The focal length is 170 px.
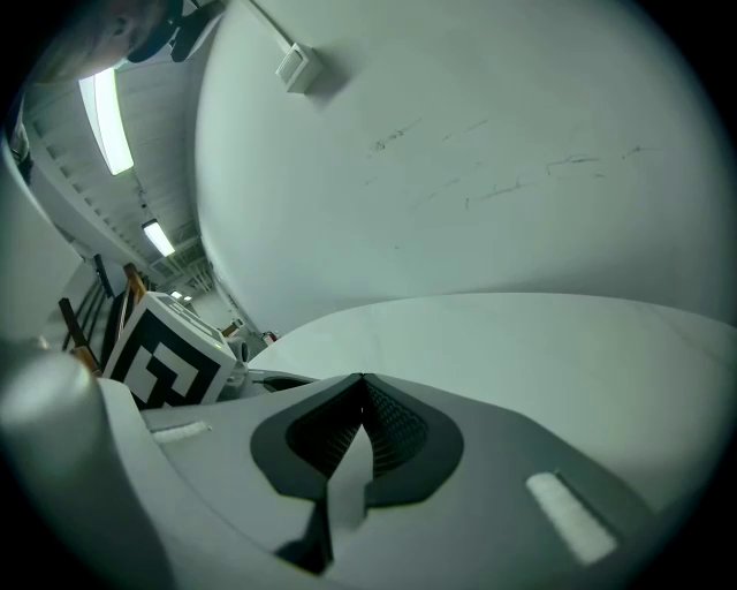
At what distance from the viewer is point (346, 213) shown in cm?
38.5

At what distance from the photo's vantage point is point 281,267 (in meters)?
0.757

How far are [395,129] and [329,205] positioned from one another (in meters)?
0.227

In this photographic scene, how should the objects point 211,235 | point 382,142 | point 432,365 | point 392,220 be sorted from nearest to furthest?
point 432,365, point 382,142, point 392,220, point 211,235

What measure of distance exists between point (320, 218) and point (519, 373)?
0.503 m

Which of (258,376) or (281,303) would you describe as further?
(281,303)

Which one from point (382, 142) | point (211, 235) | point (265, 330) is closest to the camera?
point (382, 142)

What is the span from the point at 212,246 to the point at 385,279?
241.5 centimetres

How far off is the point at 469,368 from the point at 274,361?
1.587ft

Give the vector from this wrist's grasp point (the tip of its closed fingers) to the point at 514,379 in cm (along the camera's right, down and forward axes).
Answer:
(17.0, 4.4, 3.8)

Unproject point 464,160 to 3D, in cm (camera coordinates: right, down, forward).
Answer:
(14.7, -19.2, 20.2)

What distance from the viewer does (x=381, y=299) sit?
47.4 centimetres

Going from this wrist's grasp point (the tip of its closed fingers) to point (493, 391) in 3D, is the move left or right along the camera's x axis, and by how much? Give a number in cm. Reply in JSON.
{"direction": "right", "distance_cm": 14.6}

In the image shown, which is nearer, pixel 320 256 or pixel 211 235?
pixel 320 256

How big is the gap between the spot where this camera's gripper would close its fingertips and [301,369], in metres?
0.313

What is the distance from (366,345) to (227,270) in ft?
7.199

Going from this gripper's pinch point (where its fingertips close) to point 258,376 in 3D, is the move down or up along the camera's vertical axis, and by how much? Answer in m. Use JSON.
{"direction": "down", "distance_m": 0.031}

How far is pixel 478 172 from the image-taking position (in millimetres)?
201

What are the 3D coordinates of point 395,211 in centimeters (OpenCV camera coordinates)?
(5.9, -15.2, 31.6)

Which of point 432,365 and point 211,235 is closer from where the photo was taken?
point 432,365

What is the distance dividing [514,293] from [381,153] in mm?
338

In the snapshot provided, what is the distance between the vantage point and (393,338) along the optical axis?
318 millimetres

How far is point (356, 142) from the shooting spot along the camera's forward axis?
27.2cm

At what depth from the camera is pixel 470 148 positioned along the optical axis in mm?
187

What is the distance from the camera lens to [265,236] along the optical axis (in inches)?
27.22

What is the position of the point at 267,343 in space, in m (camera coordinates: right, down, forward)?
(-1.133, 0.621, 1.841)

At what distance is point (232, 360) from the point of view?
0.255 ft
